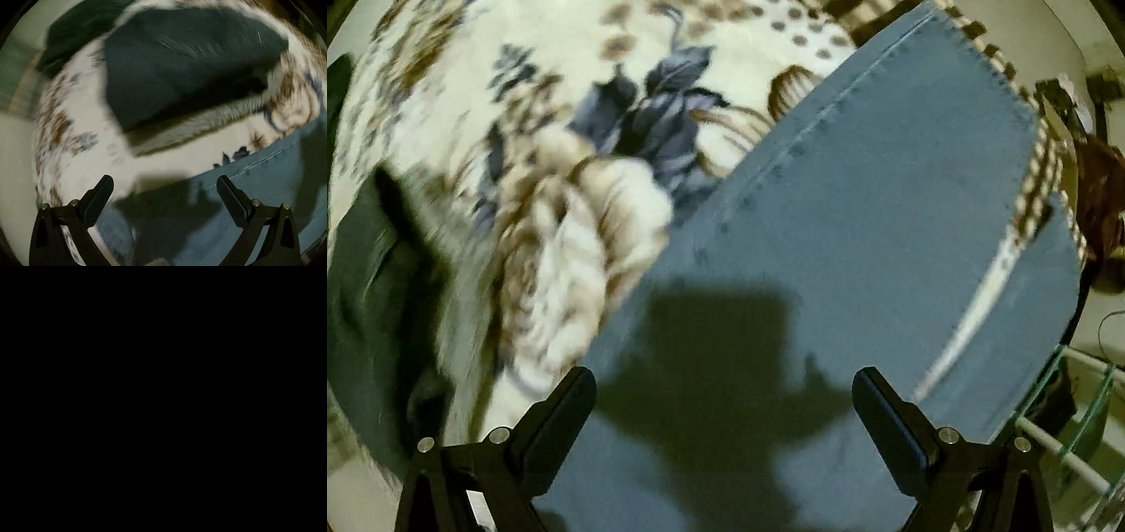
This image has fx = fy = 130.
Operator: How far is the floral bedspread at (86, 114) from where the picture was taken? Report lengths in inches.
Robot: Depth: 11.4 inches.
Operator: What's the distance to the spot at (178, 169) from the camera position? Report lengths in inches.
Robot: I'd say 7.2 inches.
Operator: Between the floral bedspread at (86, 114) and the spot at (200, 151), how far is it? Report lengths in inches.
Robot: ~11.9 inches
